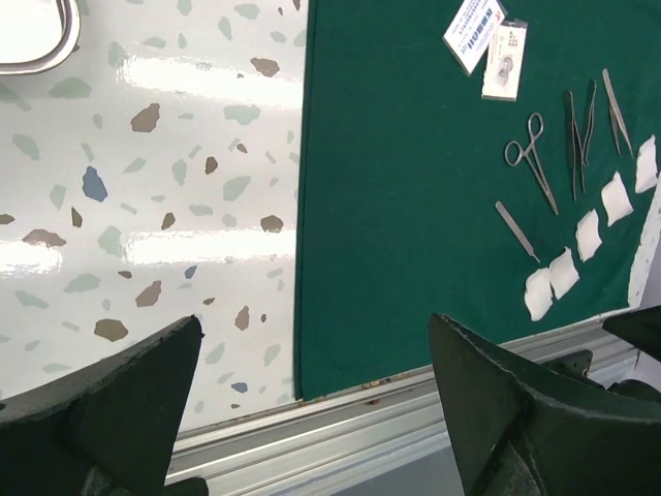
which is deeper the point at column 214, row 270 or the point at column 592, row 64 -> point at column 592, row 64
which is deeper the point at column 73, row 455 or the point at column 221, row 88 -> point at column 221, row 88
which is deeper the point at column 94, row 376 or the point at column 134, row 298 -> point at column 134, row 298
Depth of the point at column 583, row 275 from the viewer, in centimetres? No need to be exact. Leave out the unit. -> 58
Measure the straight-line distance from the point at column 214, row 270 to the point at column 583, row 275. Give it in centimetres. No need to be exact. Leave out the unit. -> 53
